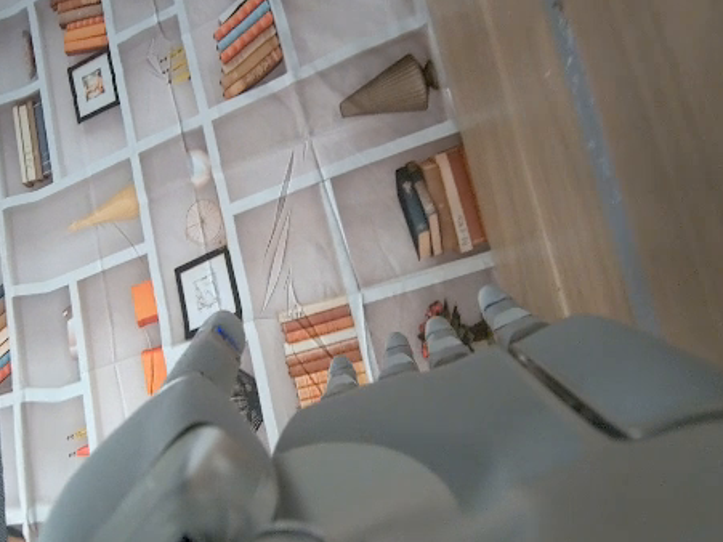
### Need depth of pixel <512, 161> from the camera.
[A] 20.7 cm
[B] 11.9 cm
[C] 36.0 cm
C

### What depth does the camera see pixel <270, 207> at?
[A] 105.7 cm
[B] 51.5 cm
B

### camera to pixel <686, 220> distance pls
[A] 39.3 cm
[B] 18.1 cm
B

